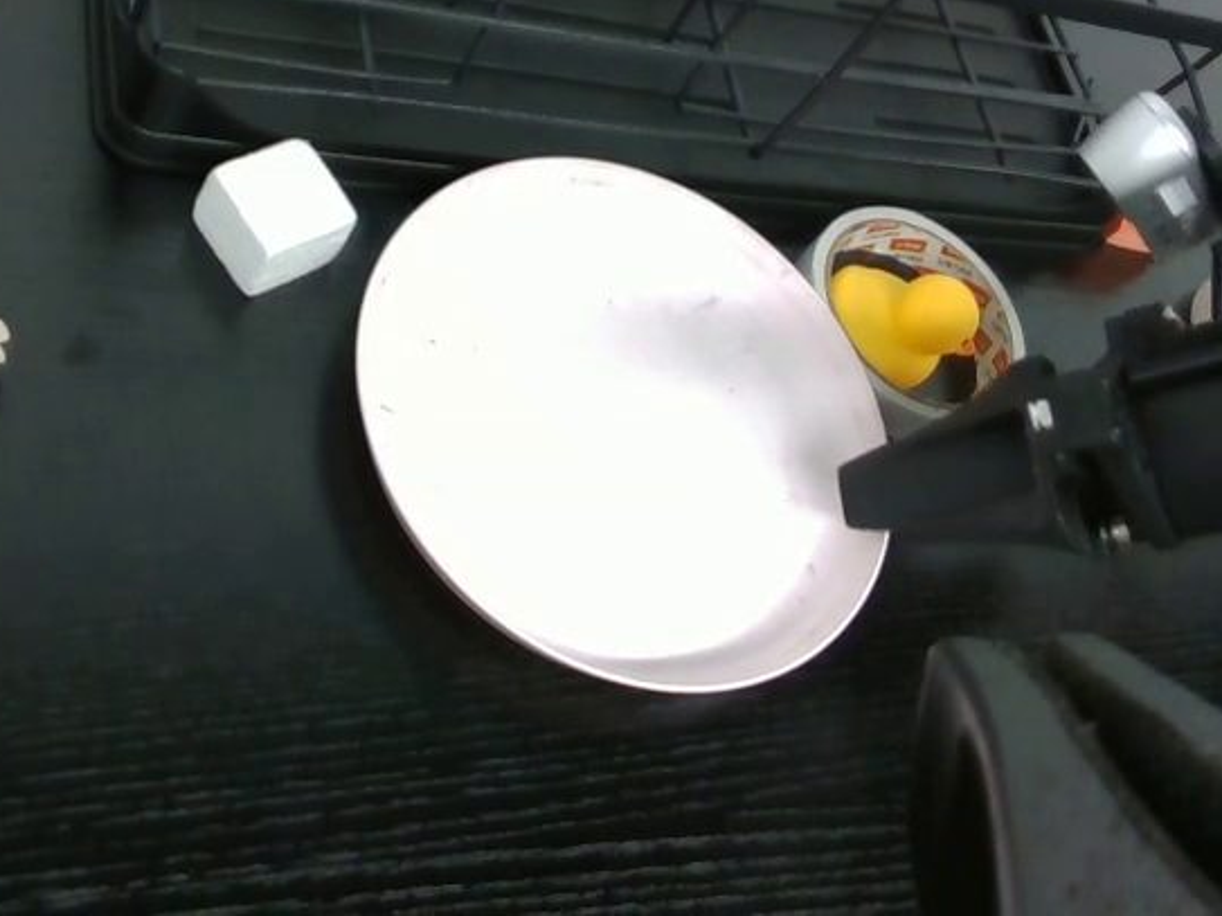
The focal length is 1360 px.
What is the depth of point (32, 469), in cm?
37.2
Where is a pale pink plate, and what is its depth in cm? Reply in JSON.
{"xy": [606, 428], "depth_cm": 44.8}
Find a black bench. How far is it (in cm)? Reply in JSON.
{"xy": [57, 694], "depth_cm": 34.5}
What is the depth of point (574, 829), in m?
0.379
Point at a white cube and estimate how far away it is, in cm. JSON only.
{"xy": [277, 212], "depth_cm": 41.5}
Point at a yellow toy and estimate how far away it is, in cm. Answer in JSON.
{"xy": [903, 313], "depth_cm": 48.5}
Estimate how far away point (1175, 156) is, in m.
0.365
